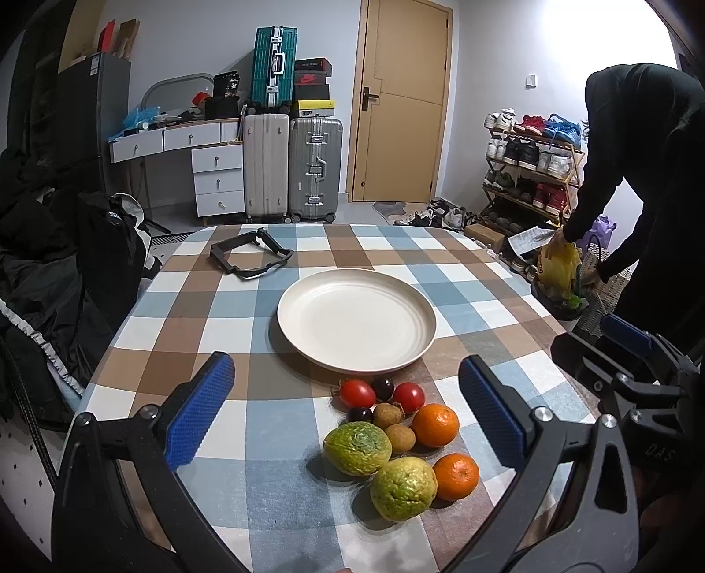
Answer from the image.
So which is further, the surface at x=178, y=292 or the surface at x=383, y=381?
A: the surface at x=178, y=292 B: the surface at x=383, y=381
A
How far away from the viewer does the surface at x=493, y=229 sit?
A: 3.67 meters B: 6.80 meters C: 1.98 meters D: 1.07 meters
C
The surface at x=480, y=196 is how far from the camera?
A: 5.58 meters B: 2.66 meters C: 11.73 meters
B
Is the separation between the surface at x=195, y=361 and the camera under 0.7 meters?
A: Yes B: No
A
